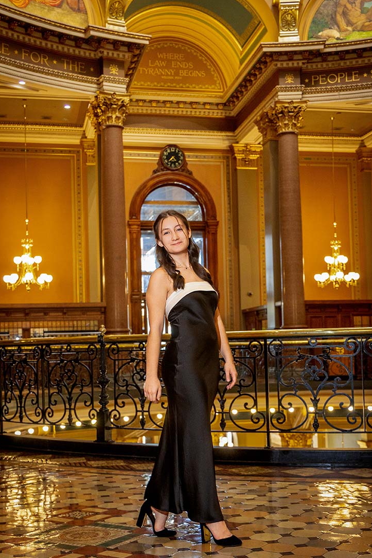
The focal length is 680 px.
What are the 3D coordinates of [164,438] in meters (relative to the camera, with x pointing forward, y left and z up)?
(3.78, 0.12, -0.89)

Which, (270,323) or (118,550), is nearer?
(118,550)

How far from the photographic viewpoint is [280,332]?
644cm

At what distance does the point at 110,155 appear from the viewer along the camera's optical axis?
13647 millimetres

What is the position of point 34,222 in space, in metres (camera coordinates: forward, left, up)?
(17.28, 3.84, 1.43)

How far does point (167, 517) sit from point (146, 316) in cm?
1343

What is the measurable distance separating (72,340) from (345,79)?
1038 cm

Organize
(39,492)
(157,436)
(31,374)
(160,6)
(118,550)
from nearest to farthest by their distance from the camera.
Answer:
(118,550) → (39,492) → (157,436) → (31,374) → (160,6)

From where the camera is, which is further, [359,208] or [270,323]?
[359,208]

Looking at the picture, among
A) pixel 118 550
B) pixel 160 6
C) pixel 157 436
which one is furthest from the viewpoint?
pixel 160 6

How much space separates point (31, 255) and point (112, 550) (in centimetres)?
1396

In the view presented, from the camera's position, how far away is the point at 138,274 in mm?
17697

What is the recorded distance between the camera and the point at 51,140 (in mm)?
17420

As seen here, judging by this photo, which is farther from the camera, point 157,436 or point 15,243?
point 15,243

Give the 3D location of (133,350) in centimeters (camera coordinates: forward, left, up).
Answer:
(700, 54, -74)

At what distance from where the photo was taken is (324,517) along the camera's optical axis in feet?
13.6

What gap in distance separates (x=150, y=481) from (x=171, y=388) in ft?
1.82

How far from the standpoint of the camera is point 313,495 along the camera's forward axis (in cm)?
478

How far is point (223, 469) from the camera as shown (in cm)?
592

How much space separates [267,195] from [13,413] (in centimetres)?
744

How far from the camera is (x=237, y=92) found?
16.9m

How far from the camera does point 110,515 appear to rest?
4357 mm

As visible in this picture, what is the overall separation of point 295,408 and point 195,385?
25.1 ft
